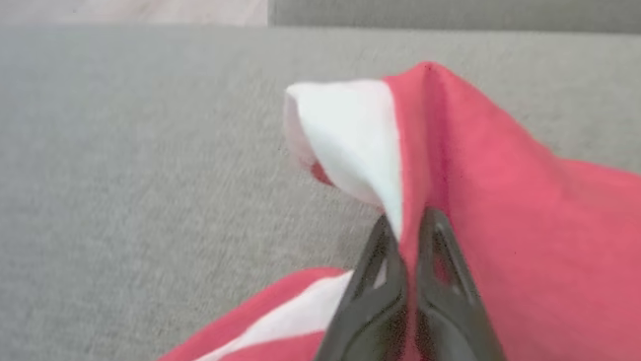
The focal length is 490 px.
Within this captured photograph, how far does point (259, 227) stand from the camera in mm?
177

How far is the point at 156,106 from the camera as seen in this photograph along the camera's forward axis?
0.802ft

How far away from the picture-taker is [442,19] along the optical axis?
377 millimetres

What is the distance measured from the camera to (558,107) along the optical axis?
0.607ft

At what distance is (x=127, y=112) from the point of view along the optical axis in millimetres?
245

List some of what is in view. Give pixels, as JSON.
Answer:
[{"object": "red cloth", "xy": [610, 286]}]

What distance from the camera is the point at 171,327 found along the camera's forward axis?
0.16 meters

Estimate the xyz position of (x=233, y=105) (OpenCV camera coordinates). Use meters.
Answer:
(-0.039, -0.034, 0.232)

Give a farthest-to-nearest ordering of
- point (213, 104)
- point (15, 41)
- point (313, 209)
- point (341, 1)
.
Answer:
point (341, 1) > point (15, 41) > point (213, 104) > point (313, 209)

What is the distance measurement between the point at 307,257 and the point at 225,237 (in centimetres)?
3.3

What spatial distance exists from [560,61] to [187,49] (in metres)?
0.19

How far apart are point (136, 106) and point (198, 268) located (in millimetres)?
111

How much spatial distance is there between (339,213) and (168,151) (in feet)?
0.29

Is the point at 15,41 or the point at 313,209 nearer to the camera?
the point at 313,209

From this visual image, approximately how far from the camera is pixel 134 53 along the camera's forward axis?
0.28 meters

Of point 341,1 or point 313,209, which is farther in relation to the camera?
point 341,1

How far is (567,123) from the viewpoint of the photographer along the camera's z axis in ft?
0.58

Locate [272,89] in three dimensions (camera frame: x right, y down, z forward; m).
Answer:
(-0.022, -0.043, 0.235)
